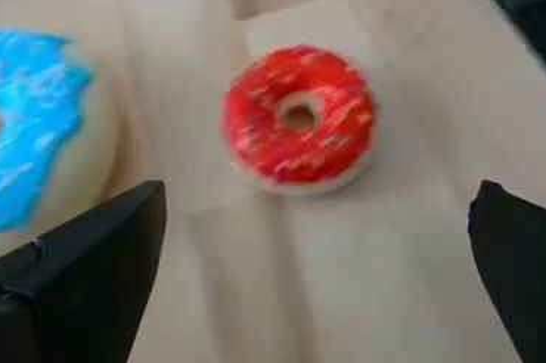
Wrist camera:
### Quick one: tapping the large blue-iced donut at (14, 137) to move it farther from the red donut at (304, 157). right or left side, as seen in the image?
Right.

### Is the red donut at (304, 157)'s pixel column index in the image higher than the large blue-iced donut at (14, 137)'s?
Yes.

